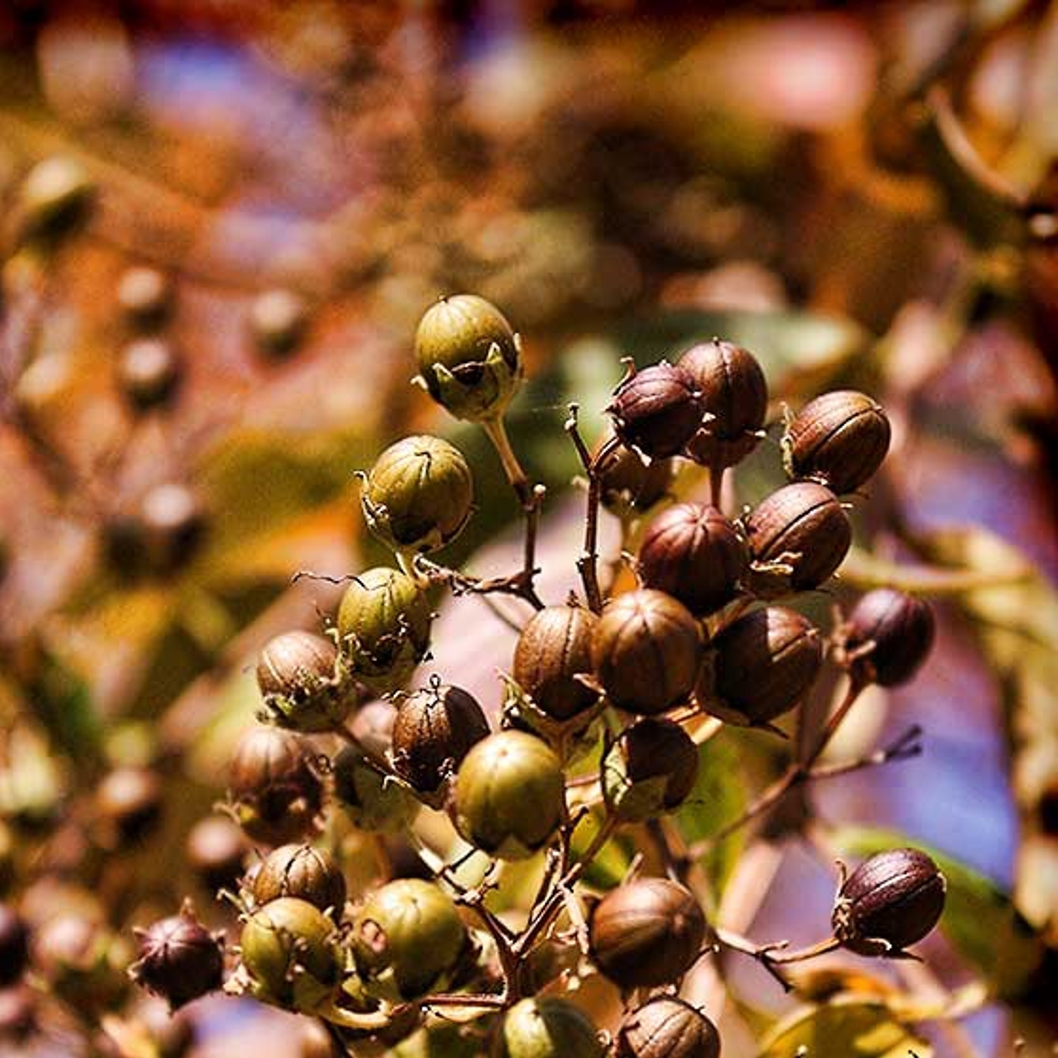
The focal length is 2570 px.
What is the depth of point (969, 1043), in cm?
26.2
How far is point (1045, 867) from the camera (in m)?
0.272
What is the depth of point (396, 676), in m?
0.210
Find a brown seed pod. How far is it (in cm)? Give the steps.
Pixel: (725, 402)
Opposite edges: (722, 339), (729, 464)
Apparent size = √((729 − 722)² + (464 − 339)²) = 125 px
True size ≈ 1.0 cm
Distance = focal length × true size ÷ apparent size = 2570 × 1.0 ÷ 125 = 20.6 cm
